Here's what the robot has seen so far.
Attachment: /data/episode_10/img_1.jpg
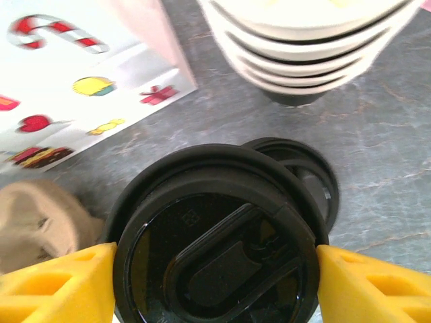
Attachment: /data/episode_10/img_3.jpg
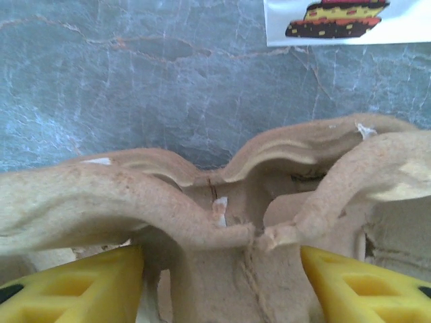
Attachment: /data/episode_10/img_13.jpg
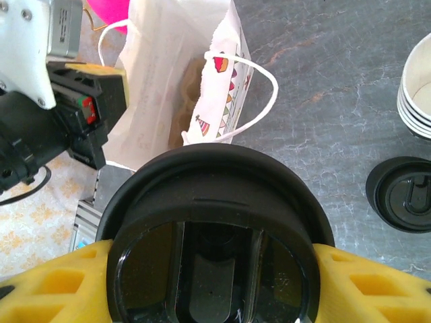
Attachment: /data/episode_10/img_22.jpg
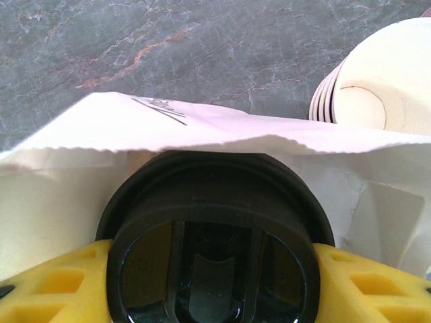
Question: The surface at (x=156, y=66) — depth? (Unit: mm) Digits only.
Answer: 347

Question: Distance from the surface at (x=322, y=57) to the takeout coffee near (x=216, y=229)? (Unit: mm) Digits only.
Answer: 298

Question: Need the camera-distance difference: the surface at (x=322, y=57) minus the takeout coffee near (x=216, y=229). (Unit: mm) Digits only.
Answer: 228

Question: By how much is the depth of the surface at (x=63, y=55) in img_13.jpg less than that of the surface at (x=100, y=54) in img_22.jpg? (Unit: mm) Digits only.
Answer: 177

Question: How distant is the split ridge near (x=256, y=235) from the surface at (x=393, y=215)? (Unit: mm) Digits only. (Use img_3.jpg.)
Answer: 90

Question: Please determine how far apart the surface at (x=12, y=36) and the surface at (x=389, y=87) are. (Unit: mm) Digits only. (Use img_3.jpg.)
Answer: 282

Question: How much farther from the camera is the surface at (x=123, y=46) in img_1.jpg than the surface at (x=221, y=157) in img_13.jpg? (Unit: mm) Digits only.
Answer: 64

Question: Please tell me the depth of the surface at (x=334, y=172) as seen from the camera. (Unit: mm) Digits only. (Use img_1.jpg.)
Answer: 231

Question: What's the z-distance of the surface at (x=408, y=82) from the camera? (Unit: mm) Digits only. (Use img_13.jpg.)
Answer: 239

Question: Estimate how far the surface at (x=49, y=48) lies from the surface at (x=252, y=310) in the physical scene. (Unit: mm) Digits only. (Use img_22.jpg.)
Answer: 432

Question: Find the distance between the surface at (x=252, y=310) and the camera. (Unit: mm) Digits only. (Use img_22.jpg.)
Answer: 86

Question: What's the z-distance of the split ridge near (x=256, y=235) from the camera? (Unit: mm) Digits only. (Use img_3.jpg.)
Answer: 64

